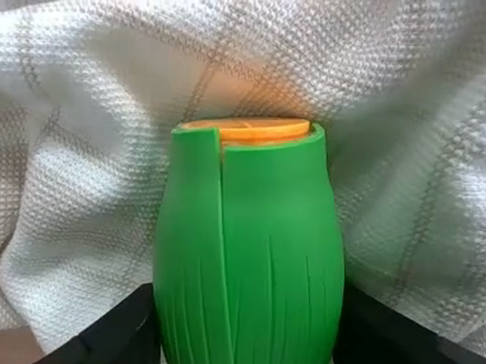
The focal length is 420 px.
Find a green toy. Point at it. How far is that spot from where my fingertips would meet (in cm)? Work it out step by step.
Where the fingertips would meet: pixel (252, 305), depth: about 11.0 cm
Green toy: pixel (250, 262), depth: about 7.8 cm
Ahead = object depth - fingertip depth = 7.8 - 11.0 = -3.2 cm
Right of the fingertips: about -0.3 cm
Down from the fingertips: about -1.4 cm
Total distance = sqrt(ahead^2 + right^2 + down^2) = sqrt((-3.2)^2 + (-0.3)^2 + (-1.4)^2) = 3.5 cm
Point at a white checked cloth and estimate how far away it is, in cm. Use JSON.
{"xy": [5, 101], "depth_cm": 9.5}
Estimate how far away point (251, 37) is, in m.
0.080
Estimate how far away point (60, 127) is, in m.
0.098
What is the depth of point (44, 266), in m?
0.114
